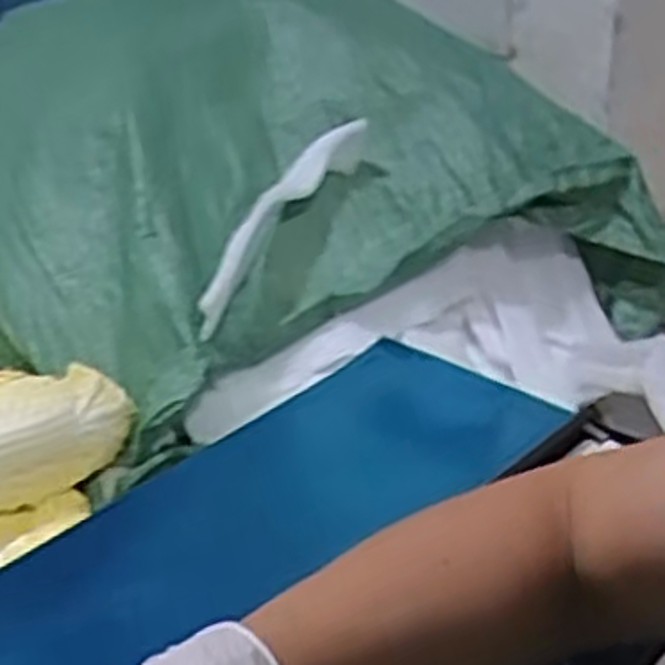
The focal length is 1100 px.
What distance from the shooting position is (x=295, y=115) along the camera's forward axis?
3.322ft

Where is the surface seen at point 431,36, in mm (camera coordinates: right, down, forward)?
(95, -286, 1080)

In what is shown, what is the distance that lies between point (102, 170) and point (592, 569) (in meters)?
0.659

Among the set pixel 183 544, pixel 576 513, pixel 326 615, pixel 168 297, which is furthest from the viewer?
pixel 168 297

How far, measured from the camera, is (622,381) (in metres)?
1.024

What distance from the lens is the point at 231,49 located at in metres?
1.065

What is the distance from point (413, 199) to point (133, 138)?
255 millimetres

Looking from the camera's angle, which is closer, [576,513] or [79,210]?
[576,513]

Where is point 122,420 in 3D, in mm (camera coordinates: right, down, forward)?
(-168, 71, 874)

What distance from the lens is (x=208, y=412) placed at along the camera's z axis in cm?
93.8

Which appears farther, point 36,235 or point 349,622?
point 36,235

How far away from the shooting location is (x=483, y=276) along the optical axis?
1045 mm

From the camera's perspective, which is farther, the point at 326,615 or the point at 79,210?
the point at 79,210

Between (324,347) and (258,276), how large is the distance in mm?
87

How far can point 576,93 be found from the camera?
1202 millimetres

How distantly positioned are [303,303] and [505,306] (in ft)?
0.634

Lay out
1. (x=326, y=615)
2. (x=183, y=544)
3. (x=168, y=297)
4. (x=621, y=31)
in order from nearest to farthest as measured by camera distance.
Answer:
(x=326, y=615)
(x=183, y=544)
(x=168, y=297)
(x=621, y=31)

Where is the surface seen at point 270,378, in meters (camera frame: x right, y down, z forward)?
(-0.054, 0.040, 0.964)

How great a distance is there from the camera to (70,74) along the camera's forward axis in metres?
1.093

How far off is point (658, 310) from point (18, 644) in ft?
2.239

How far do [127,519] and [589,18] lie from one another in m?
0.790

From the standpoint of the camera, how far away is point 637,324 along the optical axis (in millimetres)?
1032

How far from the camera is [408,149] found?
999mm
